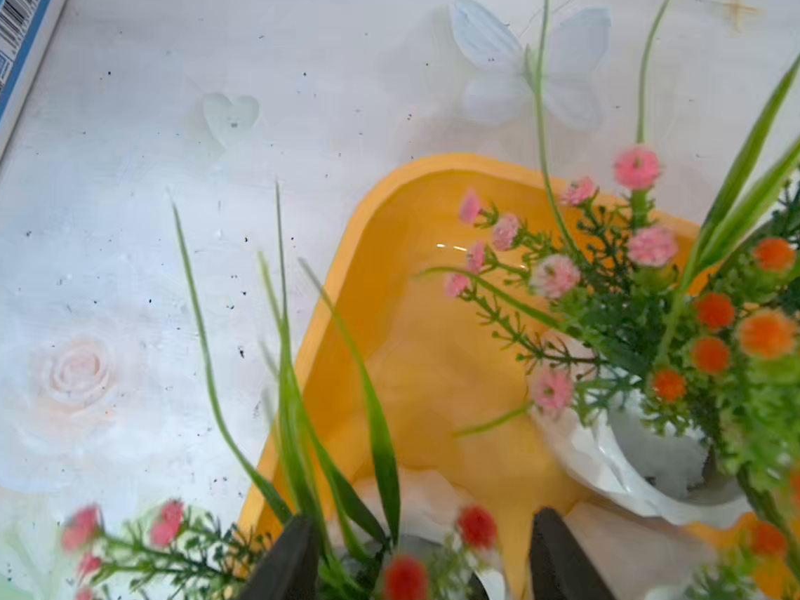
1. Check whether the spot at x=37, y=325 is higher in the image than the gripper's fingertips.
Yes.
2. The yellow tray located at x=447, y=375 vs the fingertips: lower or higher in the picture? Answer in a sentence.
The yellow tray located at x=447, y=375 is higher in the picture.
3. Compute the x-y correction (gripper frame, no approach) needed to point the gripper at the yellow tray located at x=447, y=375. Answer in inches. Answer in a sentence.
It's 0.6 in to the right and 3.2 in down in the gripper's frame.
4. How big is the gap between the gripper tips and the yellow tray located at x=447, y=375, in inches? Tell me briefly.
I'd put it at 6.7 in.
